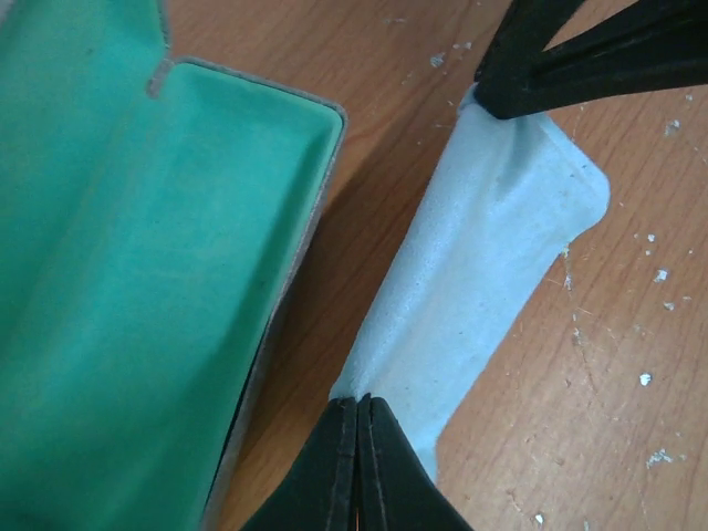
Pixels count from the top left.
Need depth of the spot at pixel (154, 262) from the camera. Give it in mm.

141 mm.

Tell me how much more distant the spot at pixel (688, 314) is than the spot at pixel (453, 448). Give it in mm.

22 mm.

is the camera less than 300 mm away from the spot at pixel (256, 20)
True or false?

True.

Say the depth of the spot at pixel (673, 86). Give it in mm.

111 mm.

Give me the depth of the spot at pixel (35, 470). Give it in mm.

123 mm.

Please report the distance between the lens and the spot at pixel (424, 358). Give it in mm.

131 mm.

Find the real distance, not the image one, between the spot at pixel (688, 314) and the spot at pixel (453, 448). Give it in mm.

105 mm.

